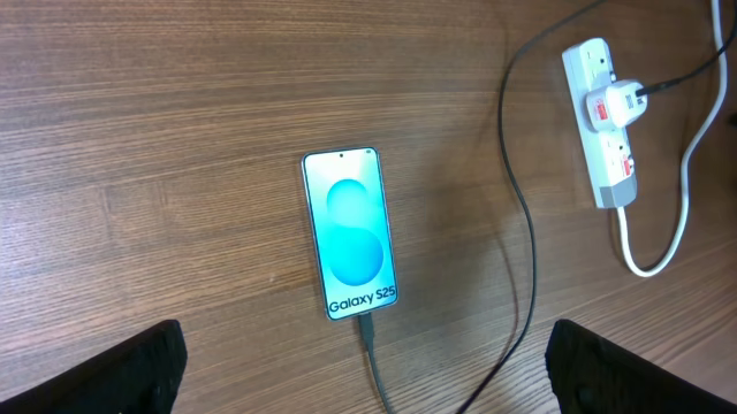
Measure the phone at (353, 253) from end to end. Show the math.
Physical size ≈ 14.3 cm
Endpoints: (339, 151), (362, 311)
Apparent size = √((362 − 339)² + (311 − 151)²) = 162 px
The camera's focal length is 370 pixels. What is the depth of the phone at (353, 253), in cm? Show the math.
Distance = focal length × physical size / apparent size = 370 × 14.3 / 162 = 32.7 cm
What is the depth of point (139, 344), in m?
0.076
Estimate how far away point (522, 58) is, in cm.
42.5
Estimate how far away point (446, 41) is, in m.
0.381
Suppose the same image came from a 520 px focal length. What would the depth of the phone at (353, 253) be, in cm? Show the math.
Distance = focal length × physical size / apparent size = 520 × 14.3 / 162 = 45.9 cm
